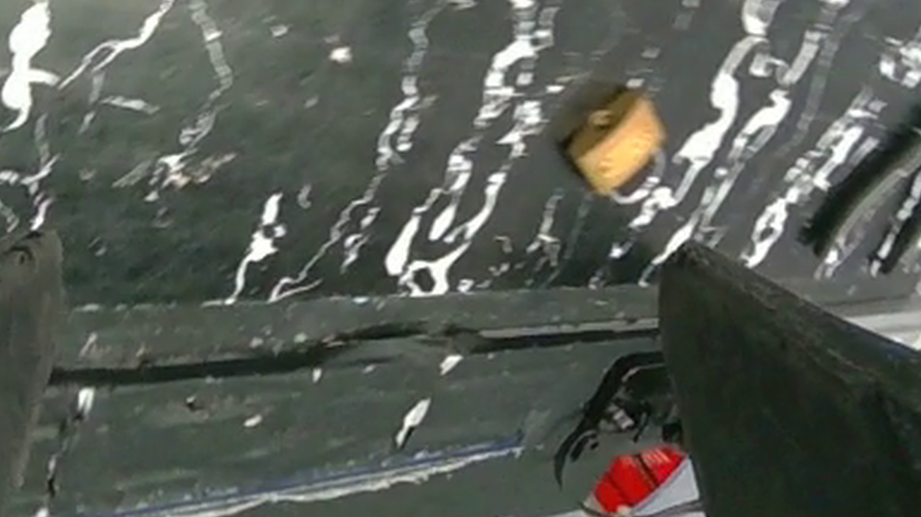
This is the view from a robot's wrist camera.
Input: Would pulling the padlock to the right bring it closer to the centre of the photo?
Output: no
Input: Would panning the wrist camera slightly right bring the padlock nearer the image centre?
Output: yes
